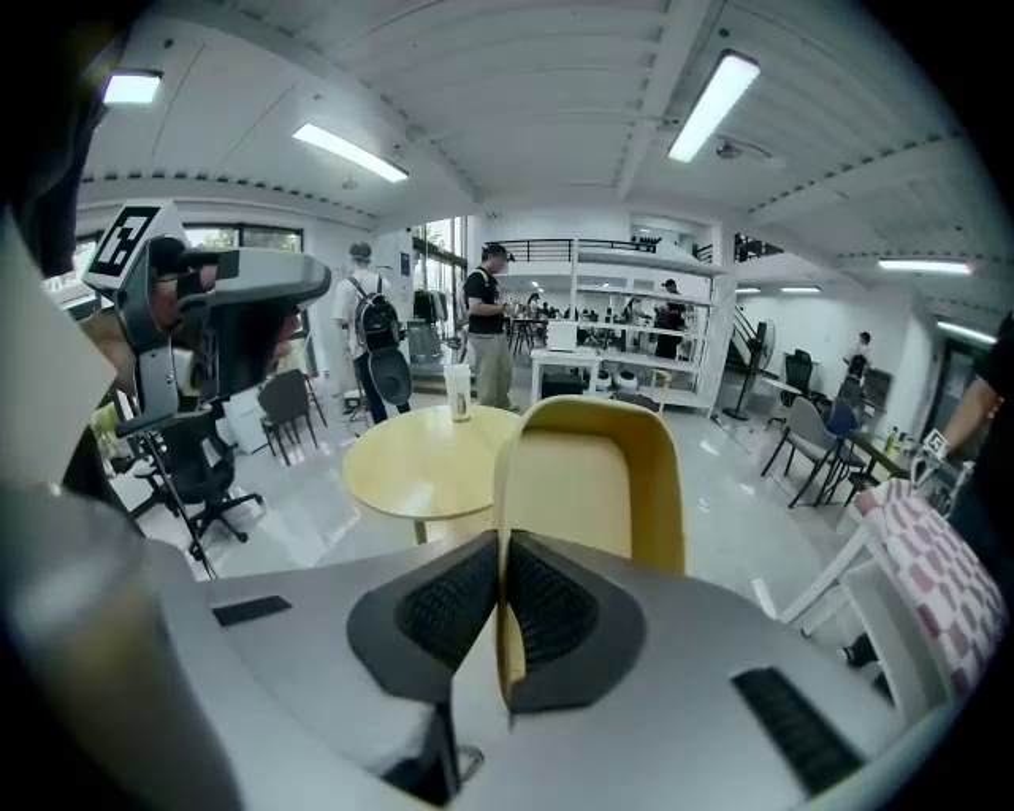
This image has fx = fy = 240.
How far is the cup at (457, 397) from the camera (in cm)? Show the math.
Actual size ≈ 19.3 cm
Endpoints: (457, 365), (457, 420)
Size in the image = 420 − 365 = 55 px
Depth = focal length × actual size ÷ size in the image = 240 × 19.3 ÷ 55 = 84.2 cm
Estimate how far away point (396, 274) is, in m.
3.959
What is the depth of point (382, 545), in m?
1.137
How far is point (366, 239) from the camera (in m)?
3.062
